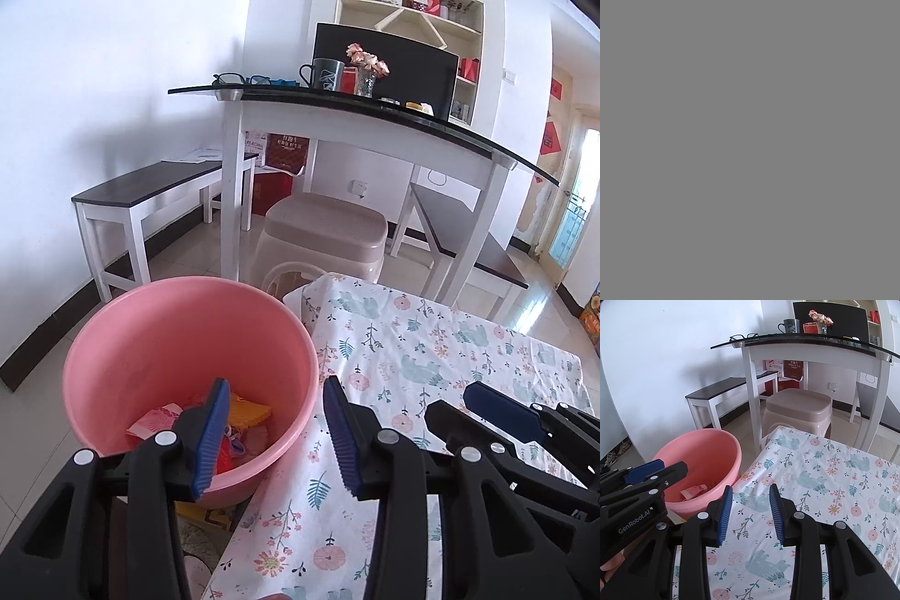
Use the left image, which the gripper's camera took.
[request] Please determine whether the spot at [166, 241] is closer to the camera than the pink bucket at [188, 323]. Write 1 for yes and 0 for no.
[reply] 0
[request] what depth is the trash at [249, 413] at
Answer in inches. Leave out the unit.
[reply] 13.2
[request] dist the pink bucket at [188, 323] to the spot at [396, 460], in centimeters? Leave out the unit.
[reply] 29.0
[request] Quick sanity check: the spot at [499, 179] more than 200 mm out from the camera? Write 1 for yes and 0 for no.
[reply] 1
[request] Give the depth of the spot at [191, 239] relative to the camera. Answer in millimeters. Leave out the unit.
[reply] 1469
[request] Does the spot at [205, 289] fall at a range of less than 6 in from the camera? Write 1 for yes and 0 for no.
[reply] 0
